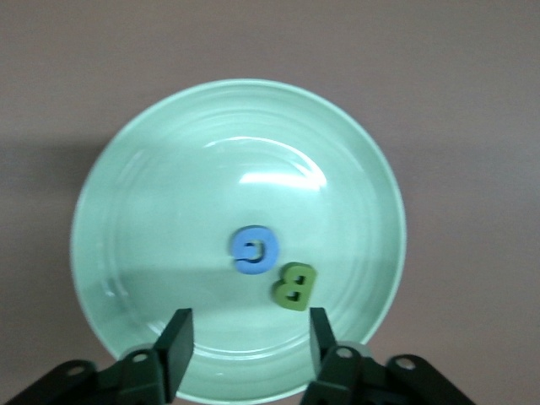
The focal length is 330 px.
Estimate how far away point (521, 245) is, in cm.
25.8
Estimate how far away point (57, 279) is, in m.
0.20
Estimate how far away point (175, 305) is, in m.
0.20
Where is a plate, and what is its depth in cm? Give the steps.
Location: (231, 158)
Edges: (101, 341), (371, 139)
Apparent span = √((371 - 101)² + (341 - 139)²) = 337 px
True span ≈ 19.5 cm
Distance = focal length · true span / apparent span = 330 · 19.5 / 337 = 19.1 cm
